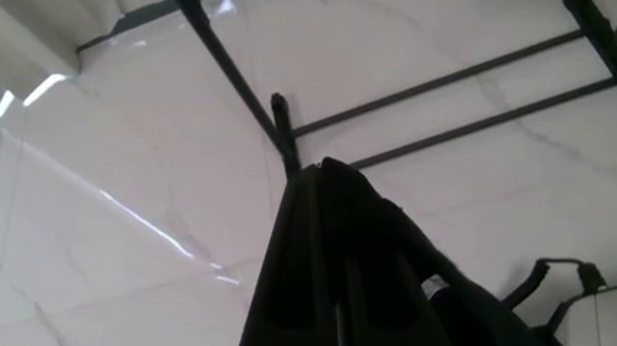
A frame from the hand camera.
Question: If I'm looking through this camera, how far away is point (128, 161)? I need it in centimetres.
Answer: About 125.8 cm

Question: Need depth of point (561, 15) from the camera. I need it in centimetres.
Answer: About 109.0 cm

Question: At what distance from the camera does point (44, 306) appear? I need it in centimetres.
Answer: About 110.7 cm

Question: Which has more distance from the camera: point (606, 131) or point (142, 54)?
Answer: Point (142, 54)

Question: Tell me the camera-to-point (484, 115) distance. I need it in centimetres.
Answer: About 102.7 cm

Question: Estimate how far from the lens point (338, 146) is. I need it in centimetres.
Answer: About 109.0 cm

